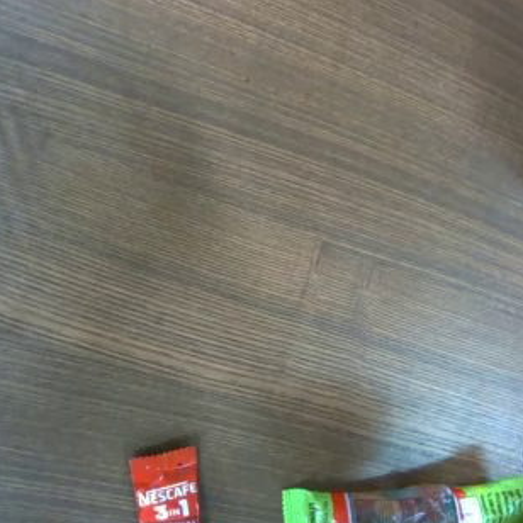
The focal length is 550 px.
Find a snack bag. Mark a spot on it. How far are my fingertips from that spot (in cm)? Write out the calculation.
Where the fingertips would meet: at (252, 446), depth: about 9.5 cm
Snack bag: at (165, 472), depth: about 28.5 cm
Forward = object depth - fingertip depth = 28.5 - 9.5 = 19.0 cm
Right of the fingertips: about -4.7 cm
Down from the fingertips: about 8.1 cm
Distance = sqrt(forward^2 + right^2 + down^2) = sqrt(19.0^2 + (-4.7)^2 + 8.1^2) = 21.2 cm
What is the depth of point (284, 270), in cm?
32.2
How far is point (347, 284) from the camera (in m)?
0.334
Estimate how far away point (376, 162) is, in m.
0.349
